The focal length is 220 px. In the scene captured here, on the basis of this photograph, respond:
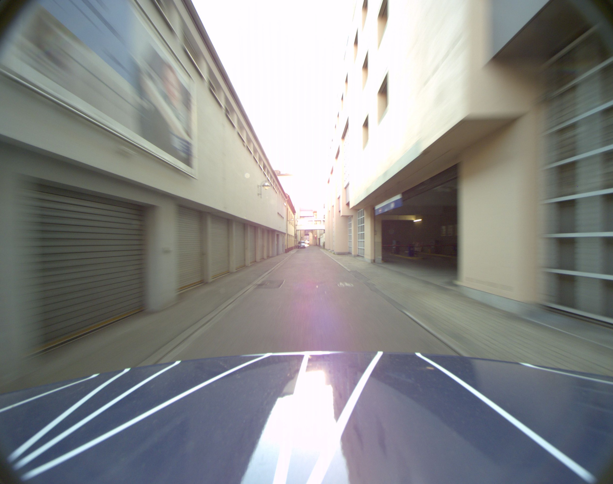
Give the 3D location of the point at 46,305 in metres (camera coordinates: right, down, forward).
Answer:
(-3.62, 0.85, 2.99)

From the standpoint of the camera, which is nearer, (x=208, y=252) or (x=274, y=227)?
(x=208, y=252)

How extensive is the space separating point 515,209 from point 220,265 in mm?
9749

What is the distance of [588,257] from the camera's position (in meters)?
3.17

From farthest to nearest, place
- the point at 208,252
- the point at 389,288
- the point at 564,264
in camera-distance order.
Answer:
the point at 208,252
the point at 389,288
the point at 564,264

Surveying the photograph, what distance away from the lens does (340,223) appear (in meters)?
22.9

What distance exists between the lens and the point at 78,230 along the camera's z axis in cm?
346

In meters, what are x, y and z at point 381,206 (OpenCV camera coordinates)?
(3.41, -1.74, 9.94)

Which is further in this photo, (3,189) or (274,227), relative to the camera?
(274,227)

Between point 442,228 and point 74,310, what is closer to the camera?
point 74,310

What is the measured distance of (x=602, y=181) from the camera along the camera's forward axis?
311 centimetres

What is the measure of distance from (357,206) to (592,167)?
10003 mm

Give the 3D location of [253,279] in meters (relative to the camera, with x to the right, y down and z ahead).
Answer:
(-2.45, 1.57, 9.71)

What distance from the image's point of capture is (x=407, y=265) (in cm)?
1289

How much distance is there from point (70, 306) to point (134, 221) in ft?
6.28

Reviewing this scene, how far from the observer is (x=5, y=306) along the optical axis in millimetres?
2338

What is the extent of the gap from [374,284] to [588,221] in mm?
5195

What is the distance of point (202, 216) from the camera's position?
776cm

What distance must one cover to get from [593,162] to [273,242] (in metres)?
19.7

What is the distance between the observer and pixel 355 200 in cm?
1300

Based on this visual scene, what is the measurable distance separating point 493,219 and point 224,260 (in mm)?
9693

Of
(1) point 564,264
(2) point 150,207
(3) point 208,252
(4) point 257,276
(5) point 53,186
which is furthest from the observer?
(4) point 257,276

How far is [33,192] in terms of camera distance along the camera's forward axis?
8.56 ft
